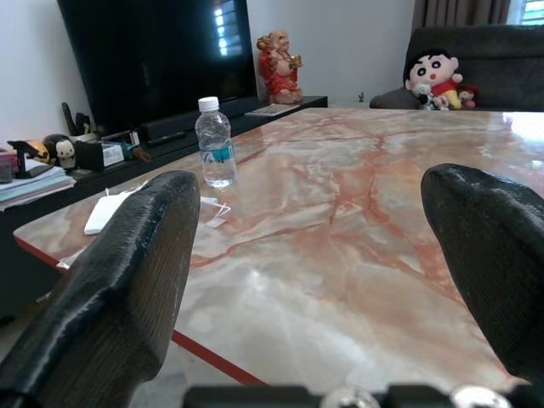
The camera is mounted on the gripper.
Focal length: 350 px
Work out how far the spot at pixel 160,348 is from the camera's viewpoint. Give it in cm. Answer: ~7.2 cm.
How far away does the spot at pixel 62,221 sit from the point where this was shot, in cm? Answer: ~51.2 cm.
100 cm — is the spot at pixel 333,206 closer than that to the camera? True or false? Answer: True.
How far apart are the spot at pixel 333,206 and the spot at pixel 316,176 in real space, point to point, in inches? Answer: ~4.4 in.
